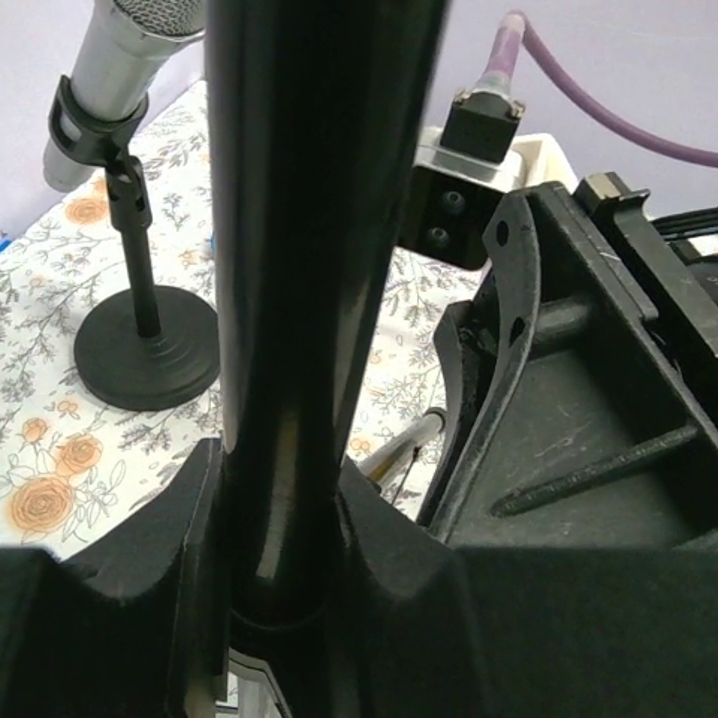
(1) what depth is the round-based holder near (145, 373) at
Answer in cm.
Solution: 45.6cm
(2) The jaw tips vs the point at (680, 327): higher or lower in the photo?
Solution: lower
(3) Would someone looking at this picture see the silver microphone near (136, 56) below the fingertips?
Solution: no
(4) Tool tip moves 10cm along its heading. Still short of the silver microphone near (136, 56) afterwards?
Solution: yes
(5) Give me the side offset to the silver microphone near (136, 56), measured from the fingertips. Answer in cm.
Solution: left by 6.0cm
